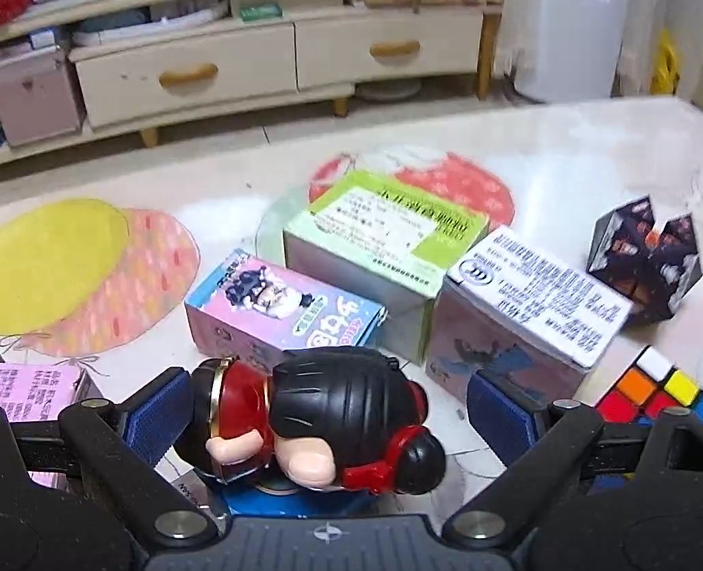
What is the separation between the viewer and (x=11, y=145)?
42.34 inches

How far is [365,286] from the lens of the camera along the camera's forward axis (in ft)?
0.748

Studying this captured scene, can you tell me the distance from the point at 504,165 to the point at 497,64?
1.198 m

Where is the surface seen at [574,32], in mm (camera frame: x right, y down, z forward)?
(654, -718, 1232)

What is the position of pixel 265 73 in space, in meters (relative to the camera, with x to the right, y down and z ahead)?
(-0.215, -0.535, 1.192)

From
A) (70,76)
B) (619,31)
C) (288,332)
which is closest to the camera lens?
(288,332)

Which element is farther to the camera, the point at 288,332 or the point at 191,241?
the point at 191,241

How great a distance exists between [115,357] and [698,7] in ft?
5.999

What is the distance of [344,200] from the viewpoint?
25.1 cm

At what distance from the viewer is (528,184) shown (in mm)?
353

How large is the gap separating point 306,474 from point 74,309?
212 mm

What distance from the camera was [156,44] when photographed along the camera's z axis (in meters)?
1.045

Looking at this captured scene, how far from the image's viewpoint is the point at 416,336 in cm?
22.8

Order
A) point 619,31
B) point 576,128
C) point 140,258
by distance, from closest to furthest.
point 140,258, point 576,128, point 619,31

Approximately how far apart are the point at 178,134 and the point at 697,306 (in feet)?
4.148

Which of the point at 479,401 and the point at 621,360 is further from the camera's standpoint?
the point at 621,360

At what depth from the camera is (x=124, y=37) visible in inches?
40.40

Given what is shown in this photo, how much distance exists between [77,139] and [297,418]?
1.280 m

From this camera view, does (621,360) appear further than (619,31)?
No

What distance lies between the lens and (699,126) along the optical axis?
454 millimetres

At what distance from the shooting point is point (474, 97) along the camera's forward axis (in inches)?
56.14

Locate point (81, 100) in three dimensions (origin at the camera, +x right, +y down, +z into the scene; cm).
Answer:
(-68.9, -46.5, 110.1)

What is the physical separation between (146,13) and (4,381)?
120.4 cm
